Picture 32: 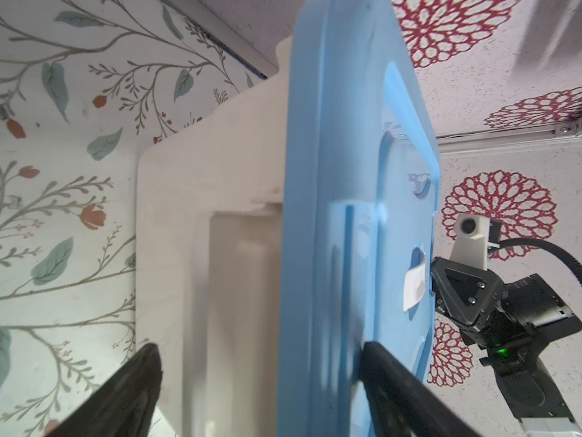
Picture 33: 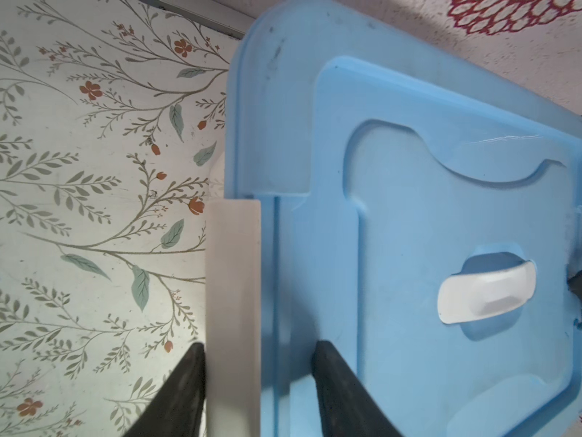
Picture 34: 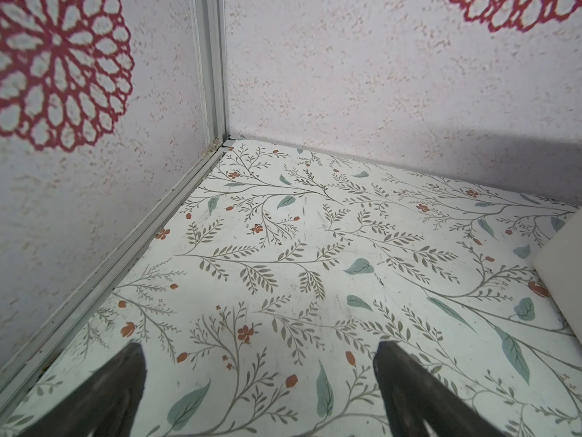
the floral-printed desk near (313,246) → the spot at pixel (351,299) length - 6.7 centimeters.
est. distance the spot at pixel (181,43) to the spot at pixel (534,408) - 50.8 centimeters.
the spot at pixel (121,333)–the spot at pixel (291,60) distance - 40.6 centimeters.
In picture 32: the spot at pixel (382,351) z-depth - 8.9 centimeters.
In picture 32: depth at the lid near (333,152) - 7.2 centimeters.
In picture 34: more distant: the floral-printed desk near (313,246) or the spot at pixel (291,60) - The spot at pixel (291,60).
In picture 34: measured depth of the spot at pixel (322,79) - 39.9 centimeters.
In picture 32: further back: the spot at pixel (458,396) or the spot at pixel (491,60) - The spot at pixel (458,396).
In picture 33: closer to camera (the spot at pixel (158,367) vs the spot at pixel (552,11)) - The spot at pixel (158,367).
